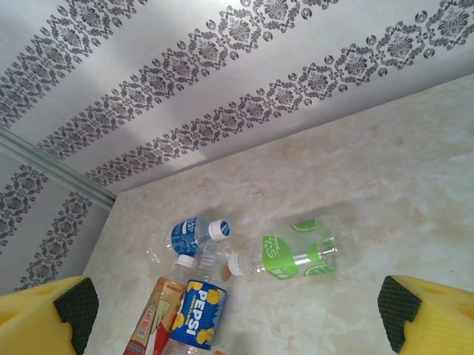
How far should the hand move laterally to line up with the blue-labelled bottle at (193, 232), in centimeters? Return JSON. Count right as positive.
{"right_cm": -6.8}

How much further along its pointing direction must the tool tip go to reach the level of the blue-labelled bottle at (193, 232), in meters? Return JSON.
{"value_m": 0.312}

